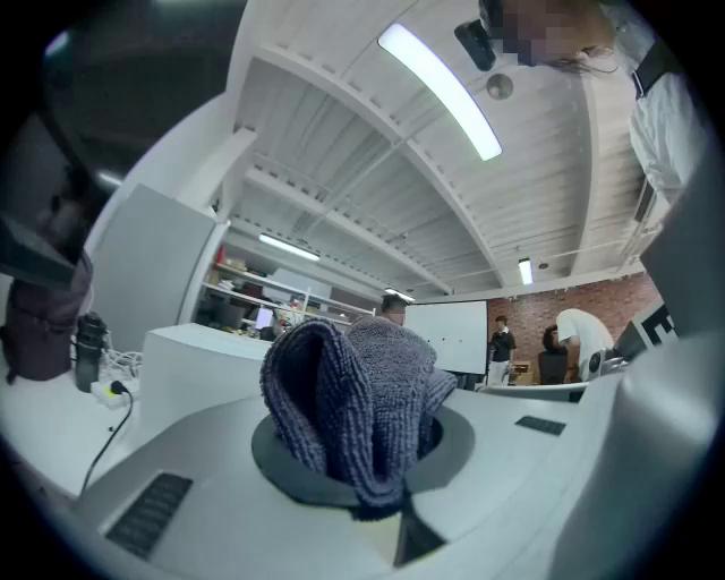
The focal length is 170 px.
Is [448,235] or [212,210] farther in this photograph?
[448,235]

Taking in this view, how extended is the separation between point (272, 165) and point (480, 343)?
3.44 meters

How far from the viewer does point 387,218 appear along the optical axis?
2563 millimetres

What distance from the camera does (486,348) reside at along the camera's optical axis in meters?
1.70

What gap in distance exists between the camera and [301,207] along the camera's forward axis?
2.31 m

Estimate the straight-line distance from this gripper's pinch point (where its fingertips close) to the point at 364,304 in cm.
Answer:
532.3

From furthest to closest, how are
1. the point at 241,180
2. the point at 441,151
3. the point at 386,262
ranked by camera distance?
the point at 386,262, the point at 241,180, the point at 441,151

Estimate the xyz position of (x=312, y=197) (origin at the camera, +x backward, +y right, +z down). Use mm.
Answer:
(-2325, -717, -1338)

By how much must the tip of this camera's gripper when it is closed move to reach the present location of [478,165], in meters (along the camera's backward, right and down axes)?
(-1.302, 1.286, -1.385)

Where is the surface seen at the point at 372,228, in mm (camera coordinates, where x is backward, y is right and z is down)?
(-2878, 206, -1031)

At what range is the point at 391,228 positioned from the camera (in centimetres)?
280.0

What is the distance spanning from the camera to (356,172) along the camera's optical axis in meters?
1.85

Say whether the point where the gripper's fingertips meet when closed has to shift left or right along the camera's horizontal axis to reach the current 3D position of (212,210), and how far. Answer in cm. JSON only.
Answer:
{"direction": "left", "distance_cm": 89.8}

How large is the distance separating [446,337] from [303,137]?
2.92m

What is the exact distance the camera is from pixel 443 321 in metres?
2.13

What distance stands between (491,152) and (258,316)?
3618mm

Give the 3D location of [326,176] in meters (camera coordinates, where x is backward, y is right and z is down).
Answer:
(-1.938, -0.427, -1.423)

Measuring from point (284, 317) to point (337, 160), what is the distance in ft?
6.28

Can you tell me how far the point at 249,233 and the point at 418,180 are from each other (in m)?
3.25

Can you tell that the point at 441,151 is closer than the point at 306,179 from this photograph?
Yes

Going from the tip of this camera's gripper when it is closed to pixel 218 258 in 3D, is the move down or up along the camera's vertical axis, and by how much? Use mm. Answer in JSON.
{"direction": "up", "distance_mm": 227}

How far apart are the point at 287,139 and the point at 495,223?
10.001 feet

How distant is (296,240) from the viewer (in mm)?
3590

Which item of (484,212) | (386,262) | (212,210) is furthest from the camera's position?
(386,262)

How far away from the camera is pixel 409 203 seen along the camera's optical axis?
2.19m

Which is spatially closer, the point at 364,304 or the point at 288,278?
the point at 288,278

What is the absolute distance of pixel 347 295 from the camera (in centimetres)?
511.5
